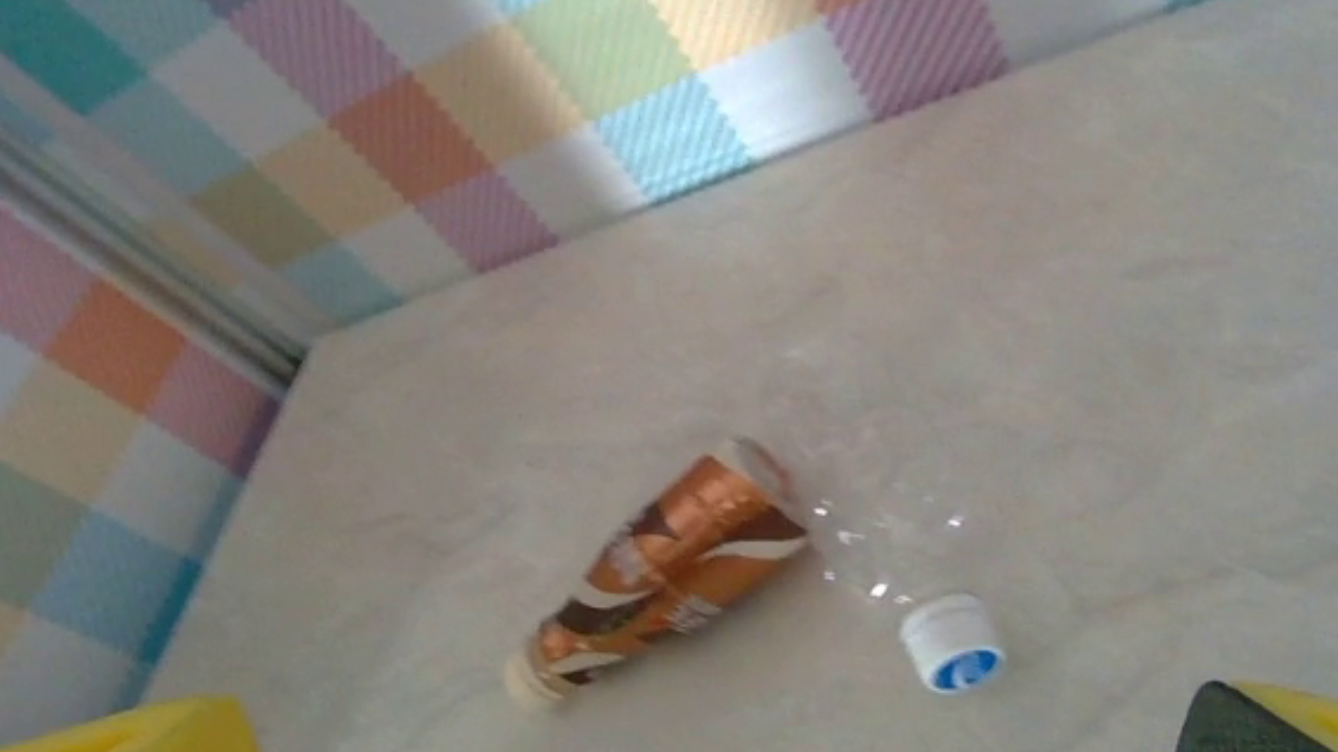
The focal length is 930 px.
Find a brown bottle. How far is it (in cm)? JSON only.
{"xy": [660, 594], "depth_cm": 40.3}
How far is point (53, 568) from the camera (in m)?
0.69
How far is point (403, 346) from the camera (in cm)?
75.9
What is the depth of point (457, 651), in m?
0.51
